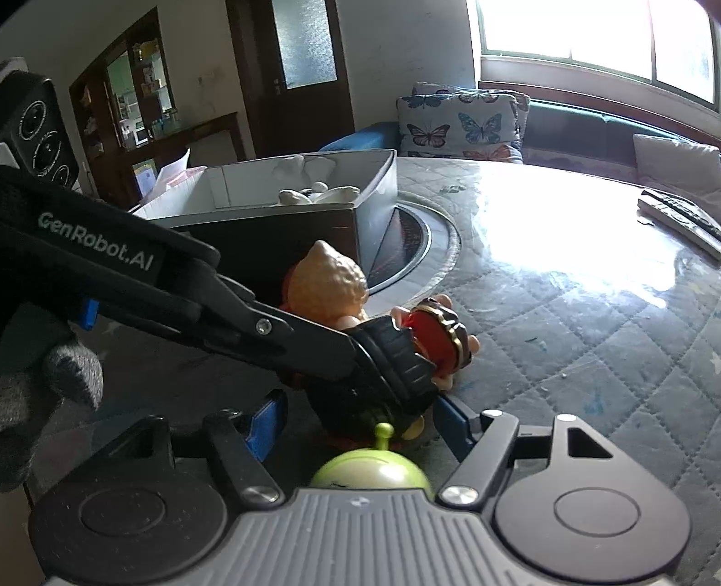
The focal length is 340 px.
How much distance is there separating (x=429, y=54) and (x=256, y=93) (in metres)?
1.343

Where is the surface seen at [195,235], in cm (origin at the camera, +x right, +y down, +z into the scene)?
(-14.2, -5.1, 26.7)

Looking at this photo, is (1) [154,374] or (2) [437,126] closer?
(1) [154,374]

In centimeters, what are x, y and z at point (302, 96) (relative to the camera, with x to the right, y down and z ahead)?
(-42.6, -147.6, 221.6)

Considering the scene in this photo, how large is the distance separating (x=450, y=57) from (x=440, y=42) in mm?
108

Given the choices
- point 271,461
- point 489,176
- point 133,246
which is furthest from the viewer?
point 489,176

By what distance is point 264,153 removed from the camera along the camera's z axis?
2.438 m

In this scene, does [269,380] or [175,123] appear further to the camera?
[175,123]

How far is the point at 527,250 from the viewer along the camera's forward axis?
288mm

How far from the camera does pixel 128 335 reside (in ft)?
0.855

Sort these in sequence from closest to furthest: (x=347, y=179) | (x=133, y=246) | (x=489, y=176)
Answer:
(x=133, y=246), (x=347, y=179), (x=489, y=176)

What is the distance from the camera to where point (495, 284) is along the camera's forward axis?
0.825ft

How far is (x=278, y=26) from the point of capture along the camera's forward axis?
200.2 centimetres

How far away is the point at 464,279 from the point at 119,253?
0.241 metres

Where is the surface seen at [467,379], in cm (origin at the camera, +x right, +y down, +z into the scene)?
(6.1, 4.9, 18.2)

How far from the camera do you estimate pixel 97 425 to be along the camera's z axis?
0.178 m

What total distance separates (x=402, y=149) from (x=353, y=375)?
165.3 centimetres

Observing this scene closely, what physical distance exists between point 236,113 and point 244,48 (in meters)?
0.544

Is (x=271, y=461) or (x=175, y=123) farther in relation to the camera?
(x=175, y=123)

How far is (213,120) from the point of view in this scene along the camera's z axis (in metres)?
2.132

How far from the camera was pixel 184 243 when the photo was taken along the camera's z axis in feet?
0.235

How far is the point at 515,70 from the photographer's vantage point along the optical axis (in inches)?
70.97

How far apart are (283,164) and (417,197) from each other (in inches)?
6.94
